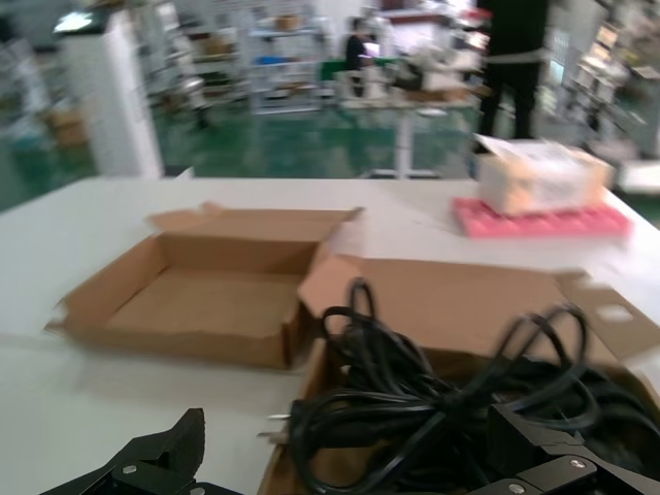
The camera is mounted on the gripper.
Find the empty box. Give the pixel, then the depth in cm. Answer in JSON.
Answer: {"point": [196, 304], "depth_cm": 49}
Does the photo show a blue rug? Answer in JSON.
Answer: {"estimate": false}
